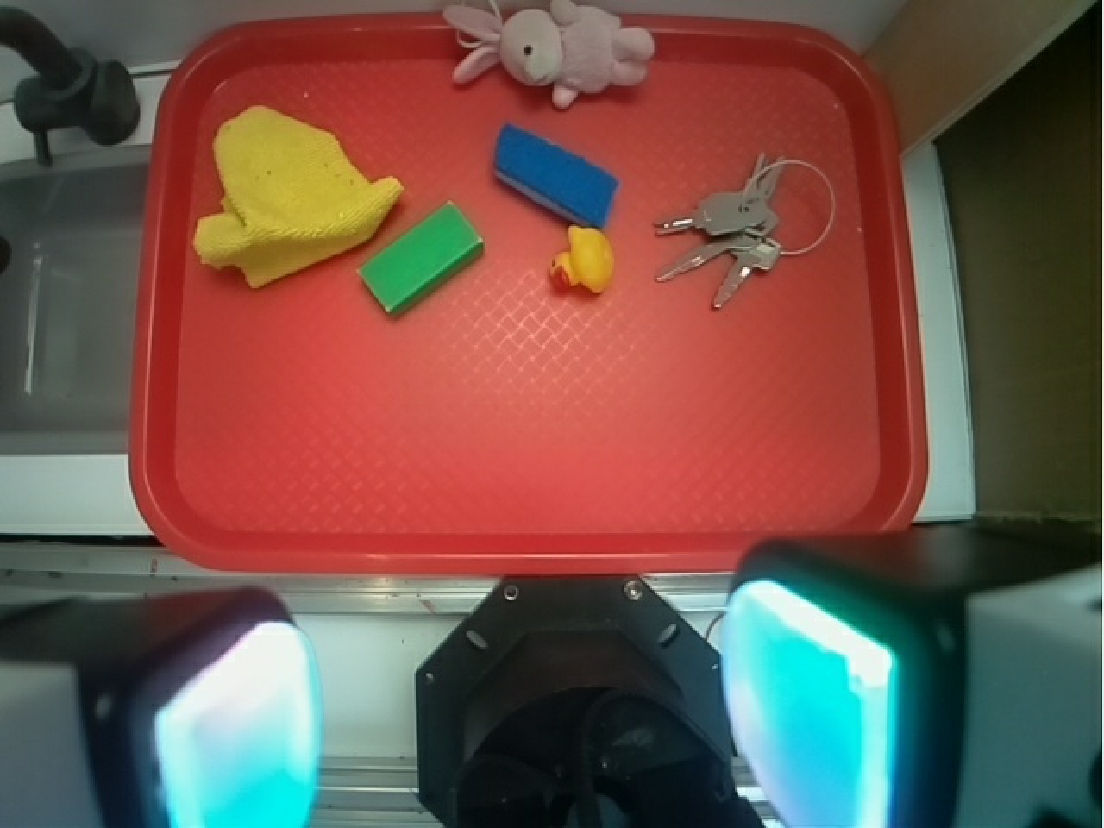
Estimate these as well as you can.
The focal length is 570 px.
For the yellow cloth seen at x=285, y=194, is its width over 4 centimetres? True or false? true
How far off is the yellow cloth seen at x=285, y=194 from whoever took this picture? 269 millimetres
